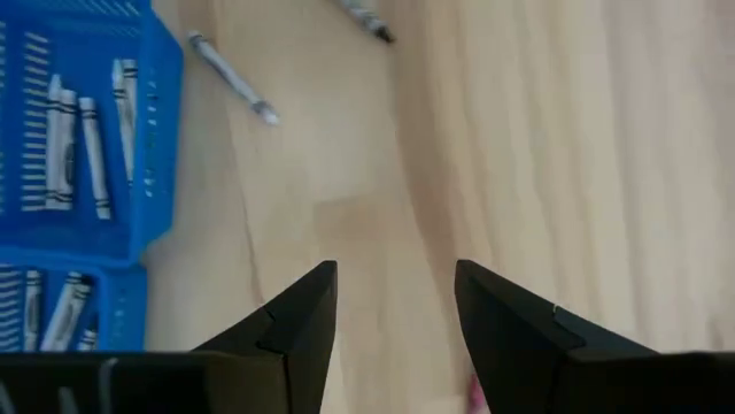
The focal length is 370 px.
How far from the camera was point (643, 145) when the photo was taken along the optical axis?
9.55 inches

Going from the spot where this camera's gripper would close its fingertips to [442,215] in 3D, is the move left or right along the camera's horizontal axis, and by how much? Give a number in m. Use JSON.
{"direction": "right", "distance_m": 0.043}

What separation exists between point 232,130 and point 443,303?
7.35 inches

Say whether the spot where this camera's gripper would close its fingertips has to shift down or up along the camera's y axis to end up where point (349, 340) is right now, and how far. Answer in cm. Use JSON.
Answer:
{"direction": "down", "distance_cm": 7.3}

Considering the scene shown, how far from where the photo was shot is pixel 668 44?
237 millimetres

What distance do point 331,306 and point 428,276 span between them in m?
0.174

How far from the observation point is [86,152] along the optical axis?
0.255 m

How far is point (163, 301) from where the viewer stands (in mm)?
266

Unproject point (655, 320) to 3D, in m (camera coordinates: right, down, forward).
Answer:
(0.199, 0.075, 0.251)

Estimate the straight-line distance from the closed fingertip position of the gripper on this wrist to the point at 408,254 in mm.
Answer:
148

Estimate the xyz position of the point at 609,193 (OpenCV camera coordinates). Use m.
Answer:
(0.163, -0.011, 0.246)

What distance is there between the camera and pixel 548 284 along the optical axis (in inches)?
9.94

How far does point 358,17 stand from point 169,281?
0.224 meters

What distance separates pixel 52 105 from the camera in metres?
0.249

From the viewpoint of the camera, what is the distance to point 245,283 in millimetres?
262

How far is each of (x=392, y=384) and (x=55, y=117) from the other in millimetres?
295

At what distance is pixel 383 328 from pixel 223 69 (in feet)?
0.675

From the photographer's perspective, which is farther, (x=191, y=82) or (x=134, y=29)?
(x=191, y=82)

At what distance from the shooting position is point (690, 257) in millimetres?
247

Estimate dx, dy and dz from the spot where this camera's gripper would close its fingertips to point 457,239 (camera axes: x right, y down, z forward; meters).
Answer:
(0.053, 0.002, 0.144)

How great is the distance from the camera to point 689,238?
0.807ft

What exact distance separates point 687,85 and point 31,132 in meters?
0.431

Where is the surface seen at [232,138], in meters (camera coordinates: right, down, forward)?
(-0.090, -0.049, 0.254)
